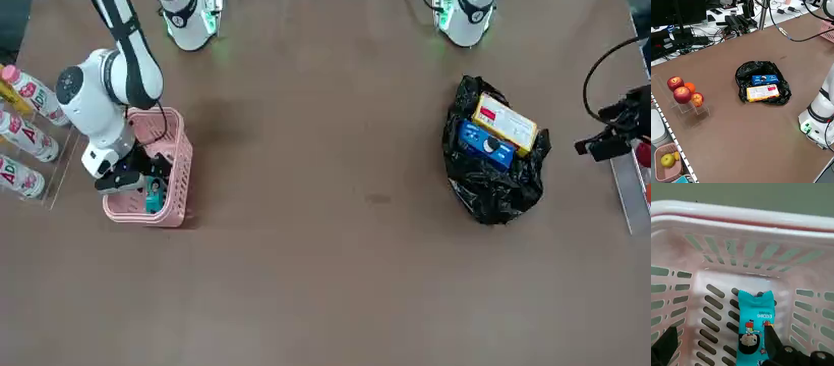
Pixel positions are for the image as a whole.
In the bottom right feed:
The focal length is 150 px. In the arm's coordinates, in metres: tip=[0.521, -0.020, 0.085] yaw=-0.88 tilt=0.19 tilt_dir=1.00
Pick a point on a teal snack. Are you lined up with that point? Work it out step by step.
Teal snack: pixel (756, 331)
Spot straight below the gripper: (728, 312)
Offset right in the picture ≈ 0.041 m
Offset up in the picture ≈ -0.018 m
Picture right, in the arm's axes = (cos(yaw), sin(yaw)) = (cos(-0.88), sin(-0.88)) = (0.637, -0.771)
Picture up, in the arm's axes = (-sin(yaw), cos(yaw)) = (0.771, 0.637)
Move = offset right × picture right + offset up × picture up = 0.041 × (0.637, -0.771) + (-0.018) × (0.771, 0.637) = (0.012, -0.043) m
Goal = tip + move = (0.521, -0.020) + (0.012, -0.043) = (0.533, -0.063) m
Distance to move = √(0.012² + (-0.043)²) = 0.045 m
Lined up (within 0.02 m)? 0.045 ≥ 0.02, so no
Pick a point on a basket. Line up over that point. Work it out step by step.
Basket: pixel (722, 217)
Spot straight below the gripper: (728, 312)
Offset right in the picture ≈ 0.010 m (measured parallel to the ground, though from here the point appears left of the landing spot)
Offset up in the picture ≈ 0.084 m
Picture right, in the arm's axes = (cos(yaw), sin(yaw)) = (cos(-0.88), sin(-0.88)) = (0.637, -0.771)
Picture up, in the arm's axes = (-sin(yaw), cos(yaw)) = (0.771, 0.637)
Move = offset right × picture right + offset up × picture up = 0.010 × (0.637, -0.771) + 0.084 × (0.771, 0.637) = (0.071, 0.046) m
Goal = tip + move = (0.521, -0.020) + (0.071, 0.046) = (0.592, 0.026) m
Distance to move = √(0.071² + 0.046²) = 0.085 m
Lined up before the move (within 0.02 m)? 0.085 ≥ 0.02, so no
